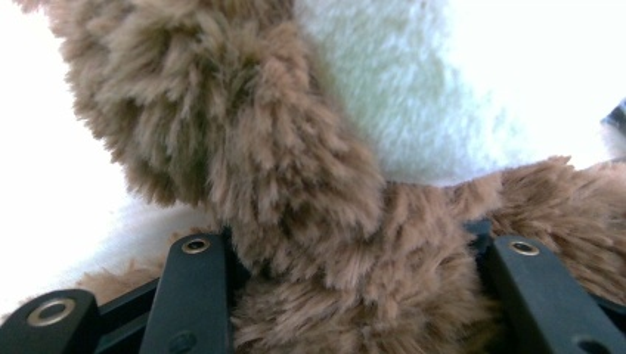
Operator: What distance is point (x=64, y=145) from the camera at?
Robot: 15.0 cm.
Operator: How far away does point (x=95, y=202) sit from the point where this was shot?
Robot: 14.7 cm.
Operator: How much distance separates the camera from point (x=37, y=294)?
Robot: 12.9 cm.
